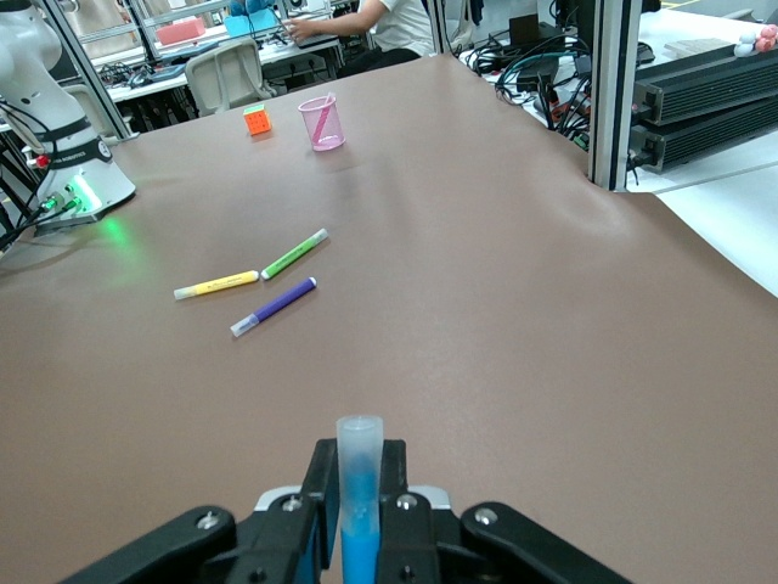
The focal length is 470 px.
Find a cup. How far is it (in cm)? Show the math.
Pixel: (320, 110)
Endpoints: (306, 129), (338, 118)
Size in the image = √((338 - 306)² + (129 - 118)²) = 34 px
Real size ≈ 7.9 cm
Distance = focal length × real size / size in the image = 470 × 7.9 / 34 = 109.2 cm
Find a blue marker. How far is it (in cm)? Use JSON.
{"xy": [360, 432], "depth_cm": 15.0}
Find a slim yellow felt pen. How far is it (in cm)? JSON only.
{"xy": [249, 276], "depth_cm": 70.6}
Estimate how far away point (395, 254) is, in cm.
68.9
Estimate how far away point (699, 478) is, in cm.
35.4
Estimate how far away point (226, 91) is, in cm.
244.0
